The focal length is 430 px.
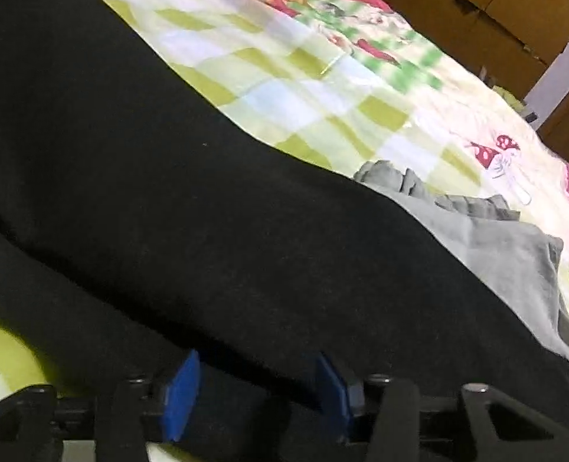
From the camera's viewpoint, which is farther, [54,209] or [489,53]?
[489,53]

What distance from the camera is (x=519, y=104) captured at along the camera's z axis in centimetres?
181.1

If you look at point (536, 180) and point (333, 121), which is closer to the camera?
point (333, 121)

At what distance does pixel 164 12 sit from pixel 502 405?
1.539 ft

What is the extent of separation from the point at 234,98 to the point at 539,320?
289mm

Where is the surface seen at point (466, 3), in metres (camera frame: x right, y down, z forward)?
(0.886, -1.096, 1.780)

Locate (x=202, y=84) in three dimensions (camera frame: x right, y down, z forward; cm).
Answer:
(-6.3, -11.5, 32.8)

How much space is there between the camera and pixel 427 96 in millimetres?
591

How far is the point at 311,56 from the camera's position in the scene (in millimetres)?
517

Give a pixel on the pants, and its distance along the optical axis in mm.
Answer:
(120, 154), 165 mm

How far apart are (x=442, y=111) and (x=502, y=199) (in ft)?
0.85

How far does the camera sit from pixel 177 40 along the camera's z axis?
372 millimetres

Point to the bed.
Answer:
(320,83)

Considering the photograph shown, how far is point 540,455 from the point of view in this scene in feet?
0.19

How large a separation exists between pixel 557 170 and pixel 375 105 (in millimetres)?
515

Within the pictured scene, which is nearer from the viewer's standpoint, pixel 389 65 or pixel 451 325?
pixel 451 325

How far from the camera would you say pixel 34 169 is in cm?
16.2

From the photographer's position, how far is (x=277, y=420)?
139 mm

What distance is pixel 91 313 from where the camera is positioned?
0.14m
